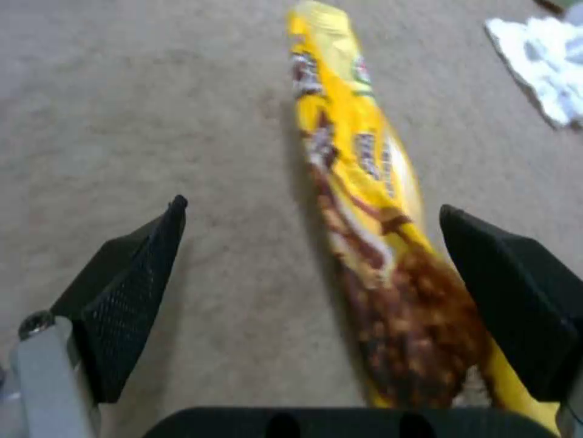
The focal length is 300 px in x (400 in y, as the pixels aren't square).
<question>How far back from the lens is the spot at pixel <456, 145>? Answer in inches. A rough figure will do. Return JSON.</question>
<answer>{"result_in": 10}</answer>
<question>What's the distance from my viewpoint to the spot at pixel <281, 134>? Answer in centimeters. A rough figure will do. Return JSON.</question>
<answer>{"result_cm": 19}</answer>
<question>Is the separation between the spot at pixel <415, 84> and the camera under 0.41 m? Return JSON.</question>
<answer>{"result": true}</answer>
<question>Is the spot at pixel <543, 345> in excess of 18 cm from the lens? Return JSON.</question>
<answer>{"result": false}</answer>
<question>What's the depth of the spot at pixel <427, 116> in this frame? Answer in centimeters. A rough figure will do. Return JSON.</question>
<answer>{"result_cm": 25}</answer>
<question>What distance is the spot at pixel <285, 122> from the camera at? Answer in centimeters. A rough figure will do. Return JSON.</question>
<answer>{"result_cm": 20}</answer>
